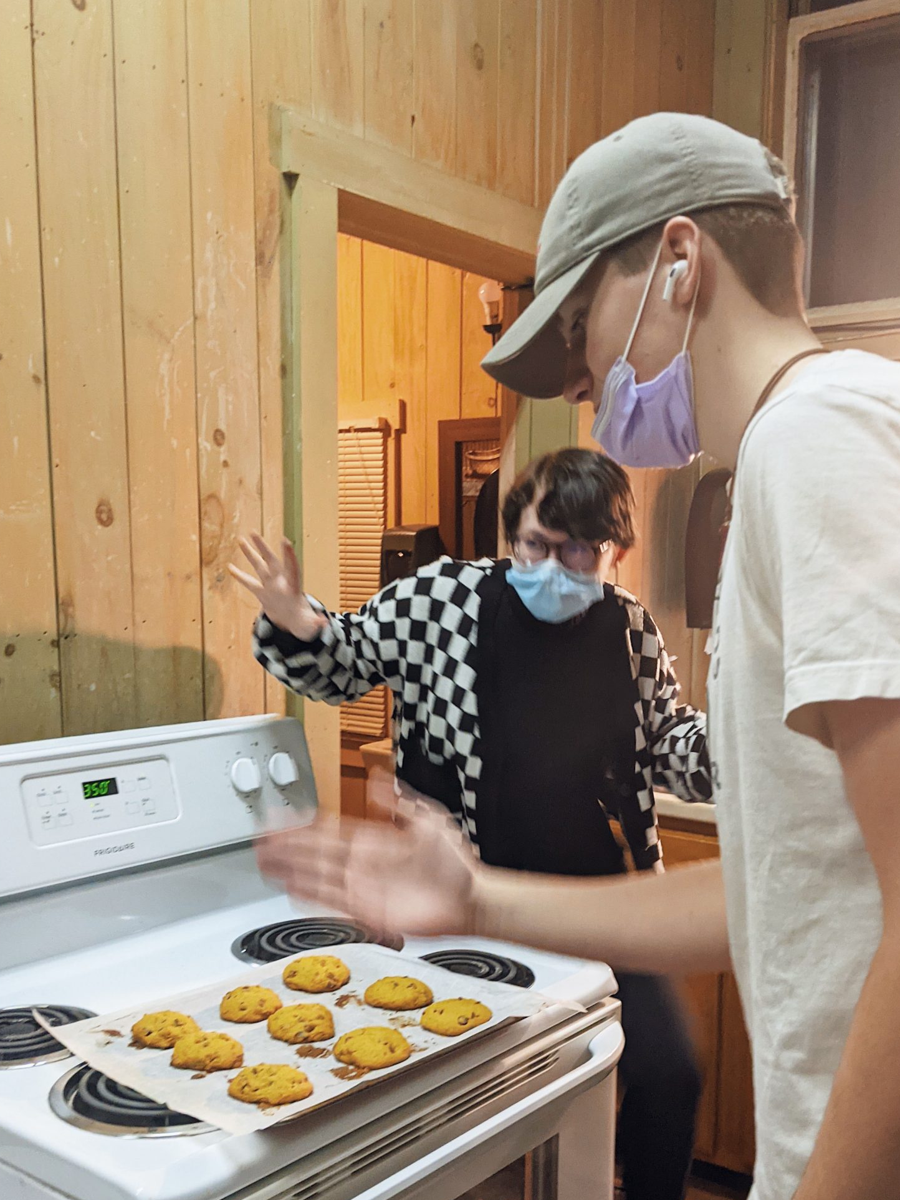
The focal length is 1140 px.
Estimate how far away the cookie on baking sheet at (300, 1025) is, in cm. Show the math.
Edge pixels: (267, 1028), (333, 1018)
Physical size ≈ 6.3 cm
Size in the image = √((333 − 267)² + (1028 − 1018)²) = 67 px
Distance = focal length × physical size / size in the image = 1140 × 6.3 / 67 = 107.2 cm
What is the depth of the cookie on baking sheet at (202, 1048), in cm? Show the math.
Edge pixels: (173, 1047), (243, 1057)
Physical size ≈ 6.2 cm
Size in the image = √((243 − 173)² + (1057 − 1047)²) = 71 px
Distance = focal length × physical size / size in the image = 1140 × 6.2 / 71 = 99.5 cm
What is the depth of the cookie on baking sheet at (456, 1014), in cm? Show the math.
Edge pixels: (420, 1023), (491, 1010)
Physical size ≈ 7.1 cm
Size in the image = √((491 − 420)² + (1023 − 1010)²) = 72 px
Distance = focal length × physical size / size in the image = 1140 × 7.1 / 72 = 112.4 cm
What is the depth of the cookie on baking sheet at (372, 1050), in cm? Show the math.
Edge pixels: (332, 1053), (411, 1045)
Physical size ≈ 7.2 cm
Size in the image = √((411 − 332)² + (1053 − 1045)²) = 79 px
Distance = focal length × physical size / size in the image = 1140 × 7.2 / 79 = 103.9 cm
